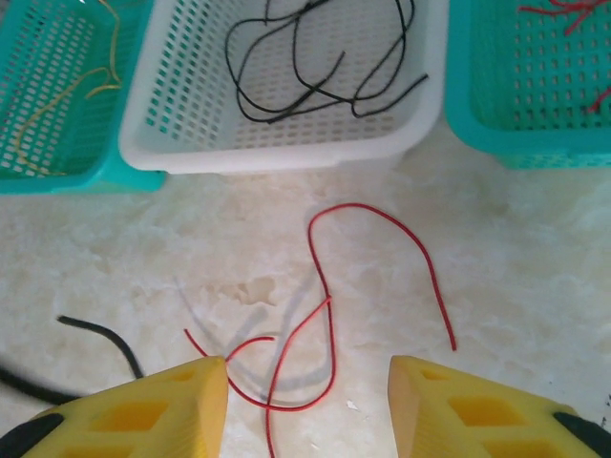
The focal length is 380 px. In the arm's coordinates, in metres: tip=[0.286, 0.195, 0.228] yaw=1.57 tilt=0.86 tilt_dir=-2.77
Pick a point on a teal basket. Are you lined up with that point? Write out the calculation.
Teal basket: at (525, 81)
Where the gripper would land if lowered straight down: (417, 366)
Offset right in the picture ≈ 0.110 m
Offset up in the picture ≈ 0.223 m
Picture right, in the arm's axes = (cos(yaw), sin(yaw)) = (cos(1.57), sin(1.57)) = (0.001, 1.000)
Picture up, in the arm's axes = (-sin(yaw), cos(yaw)) = (-1.000, 0.001)
Move = offset right × picture right + offset up × picture up = 0.110 × (0.001, 1.000) + 0.223 × (-1.000, 0.001) = (-0.223, 0.110) m
Target = tip + move = (0.286, 0.195) + (-0.223, 0.110) = (0.063, 0.305) m
Length of the move = √((-0.223)² + 0.110²) = 0.249 m
Lined up (within 0.02 m)? 0.249 ≥ 0.02, so no
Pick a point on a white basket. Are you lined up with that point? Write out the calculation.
White basket: at (183, 126)
Where the gripper would land if lowered straight down: (417, 366)
Offset right in the picture ≈ -0.194 m
Offset up in the picture ≈ 0.223 m
Picture right, in the arm's axes = (cos(yaw), sin(yaw)) = (cos(1.57), sin(1.57)) = (0.001, 1.000)
Picture up, in the arm's axes = (-sin(yaw), cos(yaw)) = (-1.000, 0.001)
Move = offset right × picture right + offset up × picture up = -0.194 × (0.001, 1.000) + 0.223 × (-1.000, 0.001) = (-0.223, -0.194) m
Target = tip + move = (0.286, 0.195) + (-0.223, -0.194) = (0.063, 0.001) m
Length of the move = √((-0.223)² + (-0.194)²) = 0.296 m
Lined up (within 0.02 m)? 0.296 ≥ 0.02, so no
